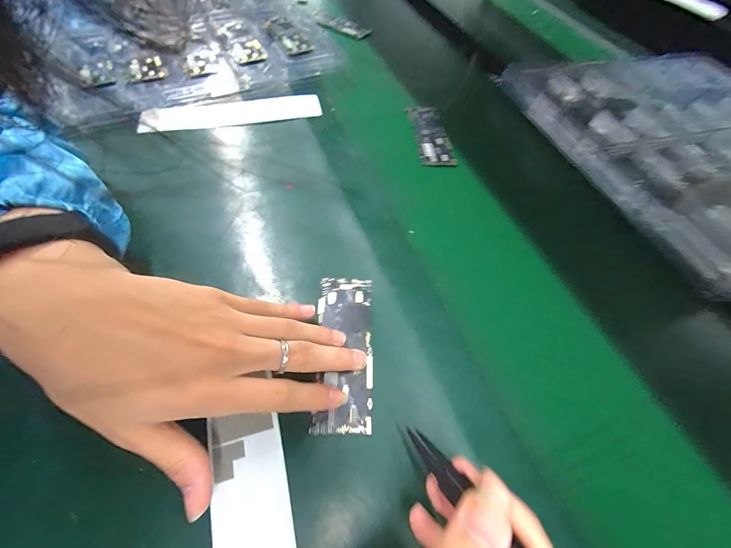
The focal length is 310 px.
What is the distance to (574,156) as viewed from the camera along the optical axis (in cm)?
40.0

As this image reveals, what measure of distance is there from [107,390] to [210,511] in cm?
10.2

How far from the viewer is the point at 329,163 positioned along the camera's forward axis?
35.3 centimetres

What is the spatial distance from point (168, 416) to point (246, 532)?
0.090 metres

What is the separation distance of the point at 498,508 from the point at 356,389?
12.8cm

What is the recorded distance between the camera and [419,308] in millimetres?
274

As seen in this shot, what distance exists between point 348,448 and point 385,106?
42.9 centimetres

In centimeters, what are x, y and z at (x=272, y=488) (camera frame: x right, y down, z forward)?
(-6.1, 14.0, 20.0)

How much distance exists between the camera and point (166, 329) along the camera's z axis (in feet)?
0.539

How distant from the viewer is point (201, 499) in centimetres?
16.7

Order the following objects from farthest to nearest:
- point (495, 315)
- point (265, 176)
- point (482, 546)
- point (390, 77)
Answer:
point (390, 77) > point (265, 176) > point (495, 315) > point (482, 546)

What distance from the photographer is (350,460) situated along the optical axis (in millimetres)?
211

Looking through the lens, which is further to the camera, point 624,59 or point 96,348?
point 624,59

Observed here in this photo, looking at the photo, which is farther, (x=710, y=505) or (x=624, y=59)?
(x=624, y=59)

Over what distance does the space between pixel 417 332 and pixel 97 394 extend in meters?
0.206

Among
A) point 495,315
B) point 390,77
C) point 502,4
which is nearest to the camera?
point 495,315

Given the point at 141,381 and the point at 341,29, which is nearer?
the point at 141,381

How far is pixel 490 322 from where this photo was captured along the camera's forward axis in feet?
0.897

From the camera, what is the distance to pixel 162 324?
16.4 cm

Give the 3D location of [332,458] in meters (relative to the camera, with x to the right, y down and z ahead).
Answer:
(-0.023, 0.126, 0.210)

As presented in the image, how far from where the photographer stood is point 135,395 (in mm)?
155

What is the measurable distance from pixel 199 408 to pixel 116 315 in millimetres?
65

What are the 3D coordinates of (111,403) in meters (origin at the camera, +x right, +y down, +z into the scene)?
(-0.128, 0.065, 0.155)
